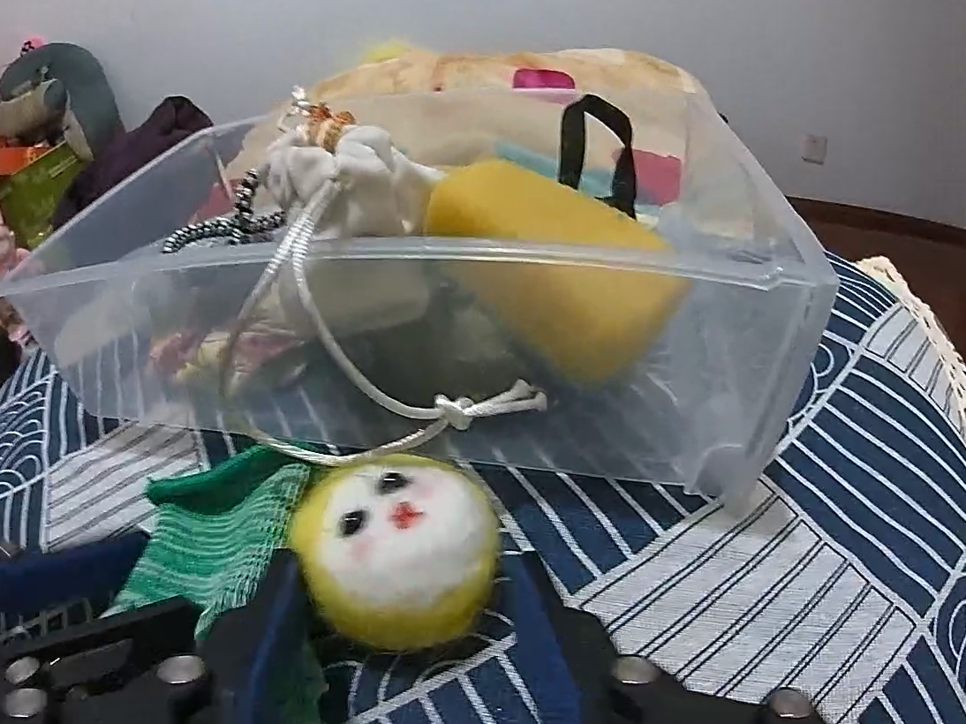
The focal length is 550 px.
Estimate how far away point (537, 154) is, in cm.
21.6
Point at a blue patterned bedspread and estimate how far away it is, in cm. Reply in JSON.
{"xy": [857, 584], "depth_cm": 10.2}
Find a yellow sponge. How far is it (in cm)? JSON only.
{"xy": [587, 320], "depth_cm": 10.4}
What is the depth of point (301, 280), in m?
0.118
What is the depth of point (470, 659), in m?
0.119
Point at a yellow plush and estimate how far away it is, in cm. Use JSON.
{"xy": [396, 544], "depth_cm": 10.5}
